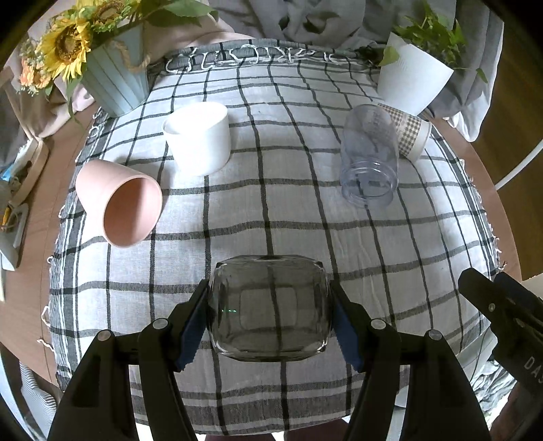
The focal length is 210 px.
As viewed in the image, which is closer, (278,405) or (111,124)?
(278,405)

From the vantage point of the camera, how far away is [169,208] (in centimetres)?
20.4

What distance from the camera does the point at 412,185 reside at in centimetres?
23.4

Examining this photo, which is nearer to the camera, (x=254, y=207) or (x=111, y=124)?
(x=254, y=207)

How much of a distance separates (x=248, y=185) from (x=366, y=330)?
7.20 inches

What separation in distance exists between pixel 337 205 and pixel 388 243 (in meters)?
0.07

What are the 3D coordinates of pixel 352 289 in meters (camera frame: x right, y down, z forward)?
(0.079, 0.056, 0.182)

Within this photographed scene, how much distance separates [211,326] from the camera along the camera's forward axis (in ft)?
0.29

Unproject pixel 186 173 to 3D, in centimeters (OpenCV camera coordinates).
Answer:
(-9.1, -6.3, 21.3)

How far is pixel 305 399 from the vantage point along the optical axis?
0.14 meters

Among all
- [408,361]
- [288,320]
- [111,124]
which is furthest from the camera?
[111,124]

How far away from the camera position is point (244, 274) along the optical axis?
95 millimetres

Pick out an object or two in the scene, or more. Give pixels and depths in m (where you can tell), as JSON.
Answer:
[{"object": "clear plastic cup", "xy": [369, 155]}, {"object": "sunflower pot", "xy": [115, 77]}, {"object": "checked paper cup", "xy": [407, 132], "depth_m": 0.209}, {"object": "pink cup", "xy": [123, 203], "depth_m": 0.182}, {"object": "smoky square glass cup", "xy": [270, 305]}, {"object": "white cup", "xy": [200, 136], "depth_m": 0.165}]

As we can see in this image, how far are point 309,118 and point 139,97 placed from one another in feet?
1.00

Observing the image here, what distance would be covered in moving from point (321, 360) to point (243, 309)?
0.394 feet

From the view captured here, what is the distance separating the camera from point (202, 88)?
0.29 m

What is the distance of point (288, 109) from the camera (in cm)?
27.2

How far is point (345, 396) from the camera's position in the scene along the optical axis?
140 mm
